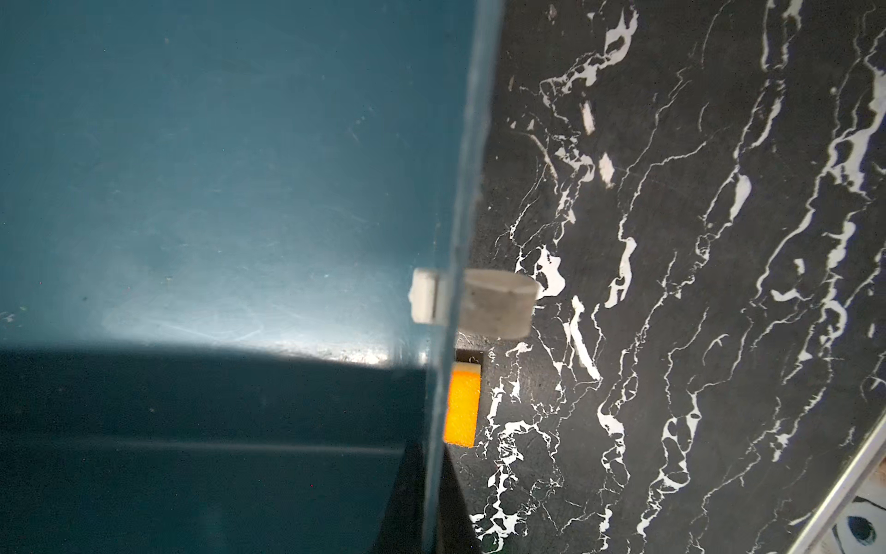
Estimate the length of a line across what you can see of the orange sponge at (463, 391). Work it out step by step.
Actual size ~ 7.4 cm
Edges: (458, 445), (467, 362)
Size in the image = sqrt((467 - 458)**2 + (445 - 362)**2) = 83 px
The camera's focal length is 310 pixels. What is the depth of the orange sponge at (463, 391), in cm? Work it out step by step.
Depth = focal length * actual size / size in the image = 310 * 7.4 / 83 = 27.6 cm
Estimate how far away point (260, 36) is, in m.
0.11
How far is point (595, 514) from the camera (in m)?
0.31
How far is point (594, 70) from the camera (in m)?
0.20
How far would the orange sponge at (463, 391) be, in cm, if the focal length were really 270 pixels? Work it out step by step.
Depth = focal length * actual size / size in the image = 270 * 7.4 / 83 = 24.1 cm
